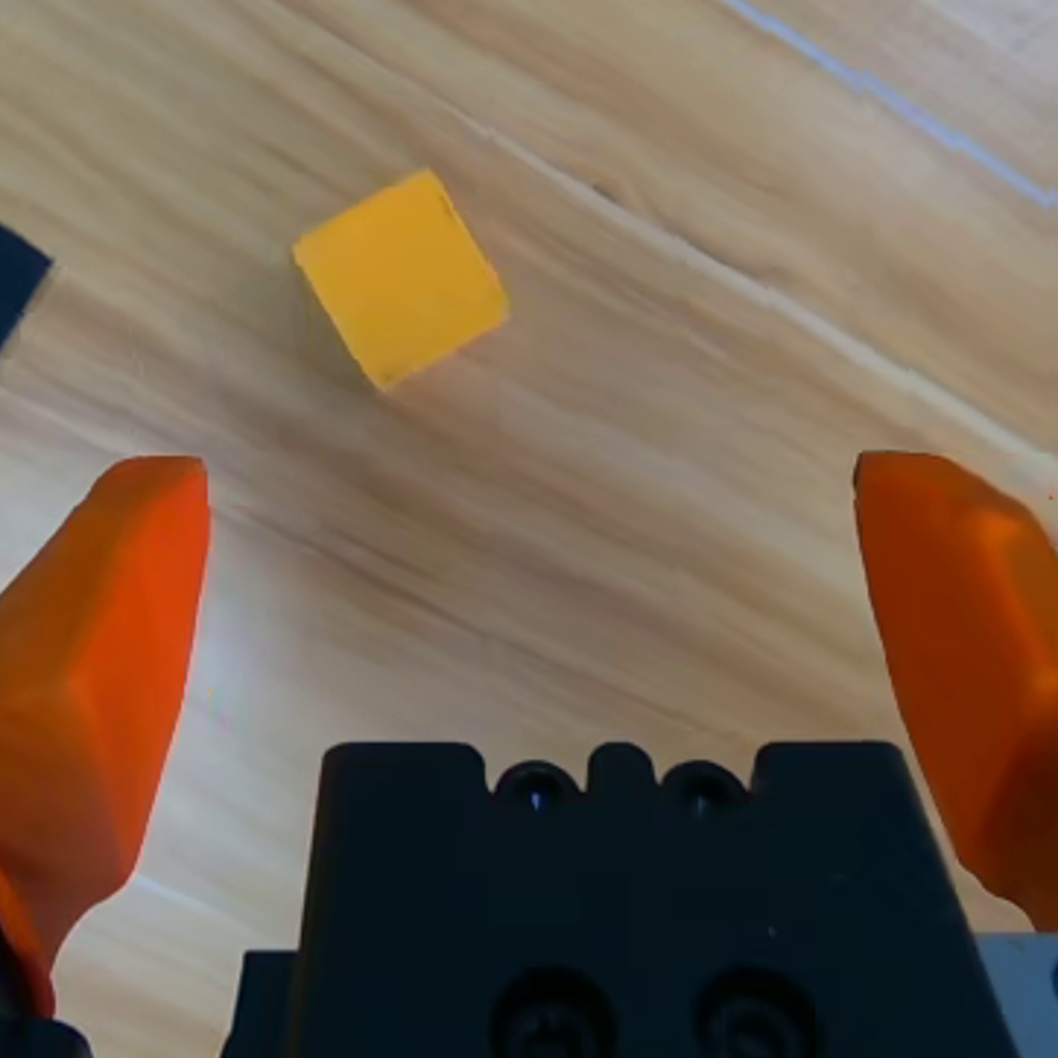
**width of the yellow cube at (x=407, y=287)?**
Around 4 centimetres across.

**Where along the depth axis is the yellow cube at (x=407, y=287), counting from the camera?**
It's roughly 27 centimetres from the lens.

